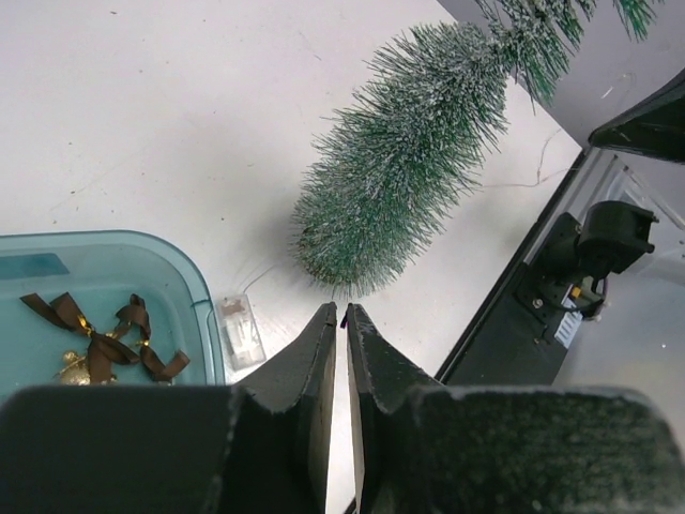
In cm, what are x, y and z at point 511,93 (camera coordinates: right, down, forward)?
(29.5, -30.2, 74.1)

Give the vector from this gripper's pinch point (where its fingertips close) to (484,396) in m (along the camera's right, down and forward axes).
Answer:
(0.013, -0.006, -0.116)

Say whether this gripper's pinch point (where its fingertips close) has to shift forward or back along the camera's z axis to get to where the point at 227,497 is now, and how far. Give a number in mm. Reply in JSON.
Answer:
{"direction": "back", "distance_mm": 108}

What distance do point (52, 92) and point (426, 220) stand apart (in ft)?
1.460

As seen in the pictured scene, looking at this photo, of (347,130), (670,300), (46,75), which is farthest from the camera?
(670,300)

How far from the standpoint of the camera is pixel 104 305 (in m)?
0.425

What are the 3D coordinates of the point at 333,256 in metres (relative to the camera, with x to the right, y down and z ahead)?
(-0.012, -0.007, 0.427)

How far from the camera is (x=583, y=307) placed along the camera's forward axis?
2.109ft

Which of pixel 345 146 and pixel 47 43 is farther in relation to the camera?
pixel 47 43

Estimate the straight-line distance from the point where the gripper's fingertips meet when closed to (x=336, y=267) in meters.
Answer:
0.295

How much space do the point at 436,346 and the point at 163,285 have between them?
1.110ft

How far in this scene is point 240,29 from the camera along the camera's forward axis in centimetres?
58.4

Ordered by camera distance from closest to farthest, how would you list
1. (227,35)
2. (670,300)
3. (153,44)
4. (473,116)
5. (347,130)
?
(473,116), (347,130), (153,44), (227,35), (670,300)

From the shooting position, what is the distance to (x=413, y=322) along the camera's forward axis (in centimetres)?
54.6

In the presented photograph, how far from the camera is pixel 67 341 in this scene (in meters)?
0.405

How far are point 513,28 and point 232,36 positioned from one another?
470 millimetres

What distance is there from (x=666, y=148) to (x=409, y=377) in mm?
403

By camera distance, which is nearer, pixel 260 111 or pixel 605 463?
pixel 605 463

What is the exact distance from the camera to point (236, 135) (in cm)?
53.5

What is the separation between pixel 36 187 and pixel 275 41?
0.366 m

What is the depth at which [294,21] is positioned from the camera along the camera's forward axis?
2.038 ft

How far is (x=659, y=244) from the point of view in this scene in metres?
0.761

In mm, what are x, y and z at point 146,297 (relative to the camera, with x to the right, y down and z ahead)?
(-210, 35, 440)

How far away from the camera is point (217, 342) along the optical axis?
1.283 feet

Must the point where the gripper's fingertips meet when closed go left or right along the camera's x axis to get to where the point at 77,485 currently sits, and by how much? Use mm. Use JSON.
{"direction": "left", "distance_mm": 17}

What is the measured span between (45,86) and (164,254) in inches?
10.69

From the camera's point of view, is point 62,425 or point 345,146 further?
point 345,146
